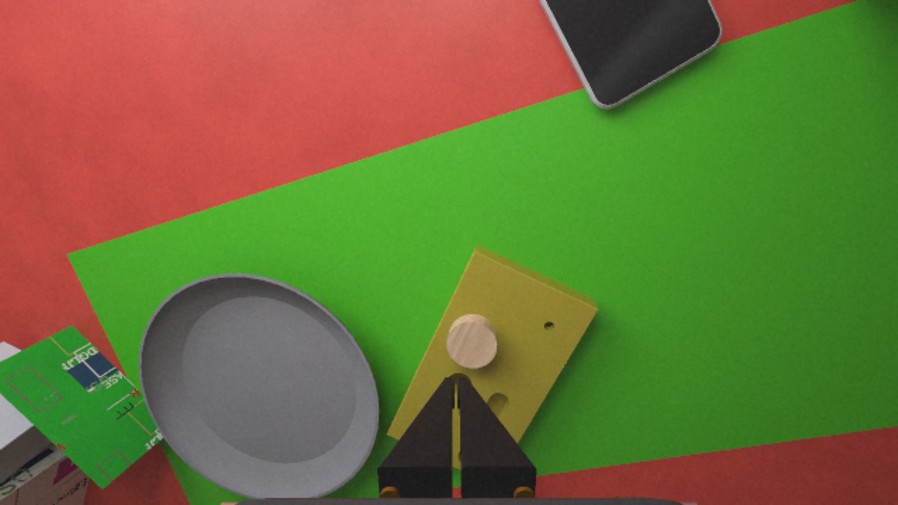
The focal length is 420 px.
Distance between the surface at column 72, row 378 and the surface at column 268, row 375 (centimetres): 16.0 cm
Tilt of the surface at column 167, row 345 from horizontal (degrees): 31 deg
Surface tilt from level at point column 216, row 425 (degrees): 1 deg
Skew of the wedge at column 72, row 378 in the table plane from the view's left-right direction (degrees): 48 deg
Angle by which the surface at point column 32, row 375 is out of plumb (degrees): 18 deg
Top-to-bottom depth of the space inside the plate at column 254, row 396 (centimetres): 1.7 cm
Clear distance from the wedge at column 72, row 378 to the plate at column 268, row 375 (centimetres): 1.8 cm
